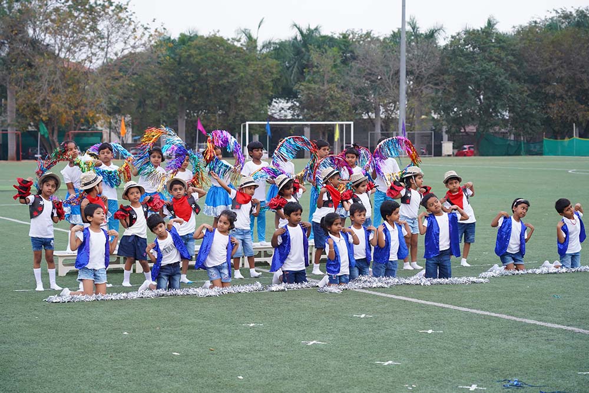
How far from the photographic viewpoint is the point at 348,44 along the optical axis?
64688 mm

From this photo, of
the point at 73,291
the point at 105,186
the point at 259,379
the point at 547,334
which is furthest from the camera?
the point at 105,186

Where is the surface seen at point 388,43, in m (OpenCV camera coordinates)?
(7.15, -11.61, 60.19)

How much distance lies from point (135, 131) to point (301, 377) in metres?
57.8

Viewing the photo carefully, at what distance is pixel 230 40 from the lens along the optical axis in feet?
189

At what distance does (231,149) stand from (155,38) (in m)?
39.5

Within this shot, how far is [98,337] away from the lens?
6.16 m

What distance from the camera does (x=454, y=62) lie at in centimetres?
5788

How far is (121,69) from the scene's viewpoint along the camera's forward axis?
51.3m

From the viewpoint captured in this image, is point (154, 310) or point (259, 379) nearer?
point (259, 379)

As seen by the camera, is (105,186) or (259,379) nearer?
(259,379)

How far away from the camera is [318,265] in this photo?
9680mm

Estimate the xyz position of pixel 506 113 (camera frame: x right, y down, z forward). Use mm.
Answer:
(16015, -6281, 59812)

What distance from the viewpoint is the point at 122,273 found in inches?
379

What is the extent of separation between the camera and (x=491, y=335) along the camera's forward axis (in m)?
6.22

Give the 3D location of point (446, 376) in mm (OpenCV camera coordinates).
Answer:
(987, 1173, 5148)

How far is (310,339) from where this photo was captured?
6125 mm

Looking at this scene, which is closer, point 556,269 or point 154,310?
point 154,310

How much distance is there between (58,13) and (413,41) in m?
27.2

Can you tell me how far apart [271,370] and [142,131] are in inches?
2228

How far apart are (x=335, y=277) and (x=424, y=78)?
5188 cm

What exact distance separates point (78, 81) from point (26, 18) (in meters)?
4.56

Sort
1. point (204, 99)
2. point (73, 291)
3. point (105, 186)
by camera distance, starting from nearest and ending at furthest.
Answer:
point (73, 291)
point (105, 186)
point (204, 99)
